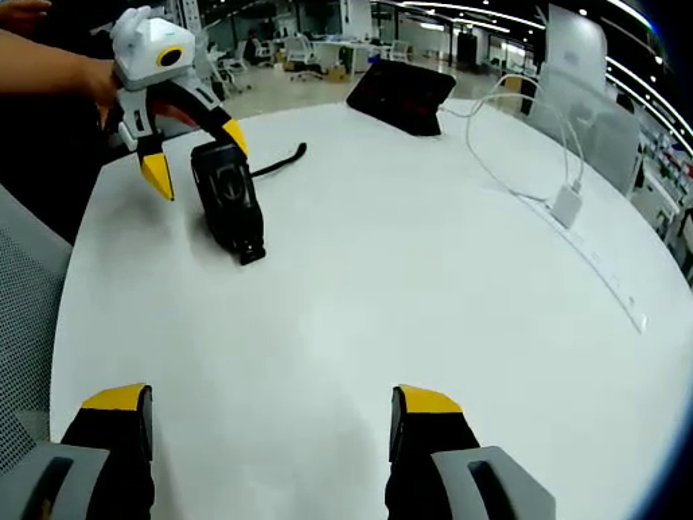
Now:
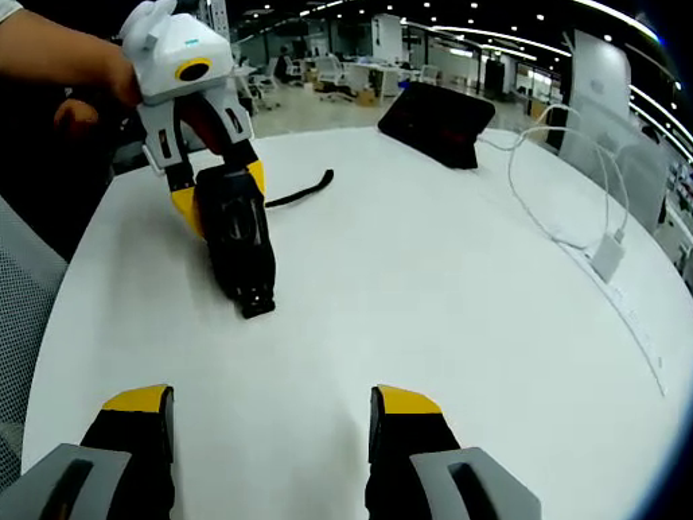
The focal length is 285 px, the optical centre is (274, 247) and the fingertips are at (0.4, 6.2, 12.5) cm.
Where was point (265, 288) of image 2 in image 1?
[256, 239]
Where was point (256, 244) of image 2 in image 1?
[246, 203]
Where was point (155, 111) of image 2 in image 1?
[132, 96]
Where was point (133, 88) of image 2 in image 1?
[115, 81]
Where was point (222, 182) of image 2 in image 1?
[214, 155]
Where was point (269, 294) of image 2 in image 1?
[260, 242]
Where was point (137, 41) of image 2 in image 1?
[126, 37]
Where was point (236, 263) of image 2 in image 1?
[230, 220]
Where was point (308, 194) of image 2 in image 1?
[285, 165]
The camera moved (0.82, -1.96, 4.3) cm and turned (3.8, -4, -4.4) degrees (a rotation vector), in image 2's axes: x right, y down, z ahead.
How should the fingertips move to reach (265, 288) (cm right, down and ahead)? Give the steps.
Same point in image 1: (256, 239)
Lens distortion: small
Corrected for the turn = (256, 239) rotated by (-3.8, 4, 4.4) degrees = (276, 257)
Shift in y = 257 - 288 = -31 px
Pixels from centre = 257 - 247 = 10 px
Depth = (focal length × move down - pixels from centre × move ahead) / shift = (285 × (-1.96) - 10 × 4.3) / (-31) = (-558.6 - 43) / (-31) = -601.6 / (-31) = 19.4 cm
Right of the camera = (x - centre x) × depth / focal length = (265 - 274) × 19.4 / 285 = -0.6 cm
Down from the camera = (y - centre y) × depth / focal length = (288 - 247) × 19.4 / 285 = 2.8 cm
From the fingertips = (right, down, depth) - fingertips = (-0.6, 2.8, 19.4) - (0.4, 6.2, 12.5) = (-1.0, -3.4, 6.9) cm
Would the fingertips close on that exact spot? no
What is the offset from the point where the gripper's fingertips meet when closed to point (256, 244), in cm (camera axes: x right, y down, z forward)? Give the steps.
Same point in image 1: (246, 203)
Lens distortion: small
Corrected for the turn = (246, 203) rotated by (-3.8, 4, 4.4) degrees = (269, 221)
Shift in y = 221 - 244 = -23 px
Pixels from centre = 221 - 247 = -26 px
Depth = (focal length × move down - pixels from centre × move ahead) / shift = (285 × (-1.96) - (-26) × 4.3) / (-23) = (-558.6 - (-111.8)) / (-23) = -446.8 / (-23) = 19.4 cm
Right of the camera = (x - centre x) × depth / focal length = (256 - 274) × 19.4 / 285 = -1.2 cm
Down from the camera = (y - centre y) × depth / focal length = (244 - 247) × 19.4 / 285 = -0.2 cm
From the fingertips = (right, down, depth) - fingertips = (-1.2, -0.2, 19.4) - (0.4, 6.2, 12.5) = (-1.6, -6.4, 6.9) cm
Would the fingertips close on that exact spot? no
